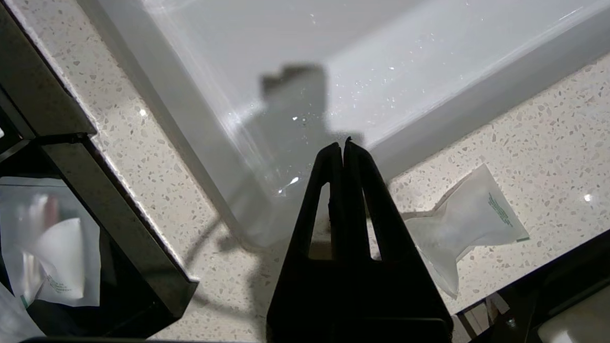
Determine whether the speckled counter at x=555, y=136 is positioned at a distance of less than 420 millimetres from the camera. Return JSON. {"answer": true}
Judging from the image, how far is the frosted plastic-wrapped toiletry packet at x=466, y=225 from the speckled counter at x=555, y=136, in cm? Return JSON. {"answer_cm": 10.3}
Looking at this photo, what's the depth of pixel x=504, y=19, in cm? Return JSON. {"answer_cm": 26.9}
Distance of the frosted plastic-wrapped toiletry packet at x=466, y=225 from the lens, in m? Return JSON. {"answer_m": 0.248}
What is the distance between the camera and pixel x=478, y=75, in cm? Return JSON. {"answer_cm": 27.6}
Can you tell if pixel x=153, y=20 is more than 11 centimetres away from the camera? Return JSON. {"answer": true}
